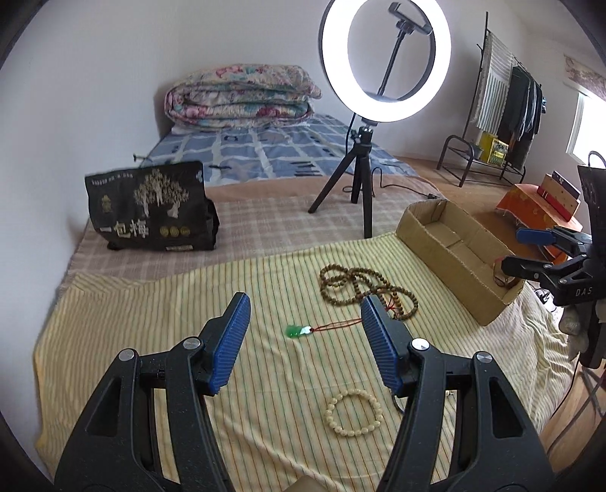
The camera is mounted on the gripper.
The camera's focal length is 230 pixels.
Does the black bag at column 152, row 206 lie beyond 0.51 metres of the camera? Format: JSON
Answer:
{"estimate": false}
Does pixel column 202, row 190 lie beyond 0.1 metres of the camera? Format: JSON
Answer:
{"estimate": true}
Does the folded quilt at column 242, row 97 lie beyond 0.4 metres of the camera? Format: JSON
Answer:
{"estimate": true}
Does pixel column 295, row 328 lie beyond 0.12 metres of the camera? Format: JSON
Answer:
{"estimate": true}
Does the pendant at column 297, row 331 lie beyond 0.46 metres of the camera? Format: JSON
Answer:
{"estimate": false}
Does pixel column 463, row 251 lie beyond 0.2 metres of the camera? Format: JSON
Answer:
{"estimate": true}
